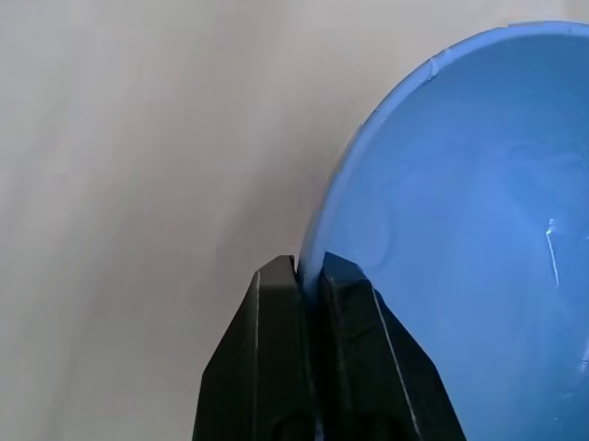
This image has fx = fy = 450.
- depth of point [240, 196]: 7 inches.
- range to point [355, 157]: 3 inches.
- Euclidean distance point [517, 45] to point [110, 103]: 6 inches.
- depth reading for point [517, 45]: 4 inches.
